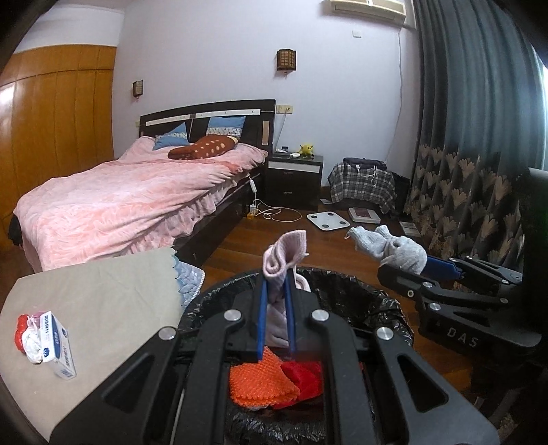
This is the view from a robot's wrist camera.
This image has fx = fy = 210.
Check if the knotted pink sock at <286, 257> is closer to camera than the spot at <116, 131>.
A) No
B) Yes
B
Check if the spot at <141, 134> is closer to camera than the spot at <122, 282>.
A) No
B) Yes
A
Check if the spot at <215, 103> is closer to camera than the spot at <409, 191>.
A) Yes
B) No
B
Check if the spot at <195, 183> is closer to camera than the spot at <278, 230>.
A) Yes
B) No
A
Based on this photo, what's the distance between the knotted pink sock at <286, 257> and the spot at <215, 103>?
A) 785 cm
B) 533 cm
C) 362 cm
D) 246 cm
D
